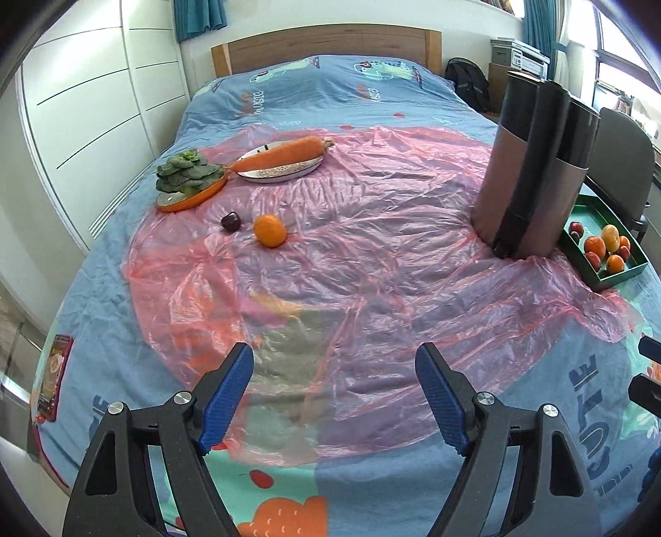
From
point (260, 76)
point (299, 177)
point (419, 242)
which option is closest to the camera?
point (419, 242)

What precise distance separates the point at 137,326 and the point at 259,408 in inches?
7.80

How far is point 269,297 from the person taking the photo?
10.36 inches

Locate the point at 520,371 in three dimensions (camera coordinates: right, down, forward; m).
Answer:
(0.179, 0.088, 0.179)

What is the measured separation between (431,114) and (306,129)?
55.1 cm

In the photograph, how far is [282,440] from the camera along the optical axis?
0.171m

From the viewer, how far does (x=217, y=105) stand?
0.901m

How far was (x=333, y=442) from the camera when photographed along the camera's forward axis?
0.541 feet

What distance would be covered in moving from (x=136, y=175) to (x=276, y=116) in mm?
768

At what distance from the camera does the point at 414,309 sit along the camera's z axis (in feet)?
0.780

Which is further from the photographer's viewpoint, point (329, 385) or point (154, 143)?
point (154, 143)

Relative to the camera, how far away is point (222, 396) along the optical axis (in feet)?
0.250

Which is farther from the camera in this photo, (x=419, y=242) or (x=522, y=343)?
(x=419, y=242)

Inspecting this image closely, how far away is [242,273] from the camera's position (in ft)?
0.939

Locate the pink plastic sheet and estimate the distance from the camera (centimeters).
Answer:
(372, 247), 29.7 centimeters

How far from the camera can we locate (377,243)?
30.2 cm

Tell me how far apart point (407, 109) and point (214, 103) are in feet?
2.881

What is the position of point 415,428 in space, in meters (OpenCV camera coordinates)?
(0.065, 0.117, 0.166)
